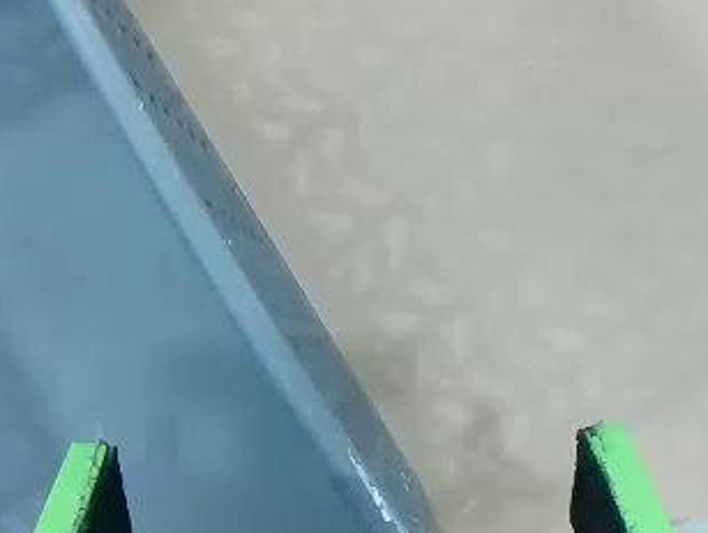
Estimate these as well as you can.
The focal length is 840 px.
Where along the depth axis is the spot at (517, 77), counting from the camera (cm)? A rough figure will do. ~25 centimetres
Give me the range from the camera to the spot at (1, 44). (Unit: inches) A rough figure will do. ~11 inches
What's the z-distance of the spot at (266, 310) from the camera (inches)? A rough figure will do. ~5 inches
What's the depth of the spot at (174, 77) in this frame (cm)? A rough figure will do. ~26 centimetres
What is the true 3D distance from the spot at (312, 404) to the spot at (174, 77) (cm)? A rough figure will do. ~17 centimetres
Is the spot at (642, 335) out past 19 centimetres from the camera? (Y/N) Y
